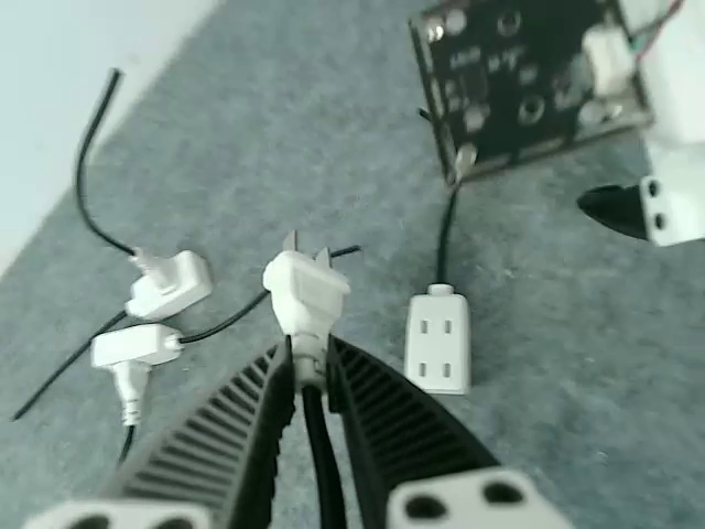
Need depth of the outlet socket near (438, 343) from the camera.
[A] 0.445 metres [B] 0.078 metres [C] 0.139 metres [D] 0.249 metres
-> D
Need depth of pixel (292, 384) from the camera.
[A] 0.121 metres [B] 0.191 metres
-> A
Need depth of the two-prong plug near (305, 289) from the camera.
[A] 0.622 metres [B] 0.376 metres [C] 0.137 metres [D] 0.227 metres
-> C
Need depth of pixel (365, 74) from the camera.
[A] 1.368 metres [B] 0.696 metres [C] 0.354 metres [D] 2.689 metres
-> C
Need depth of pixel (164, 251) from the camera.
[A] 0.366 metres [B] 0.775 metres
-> A
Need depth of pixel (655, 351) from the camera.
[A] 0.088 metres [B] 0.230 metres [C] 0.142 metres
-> B
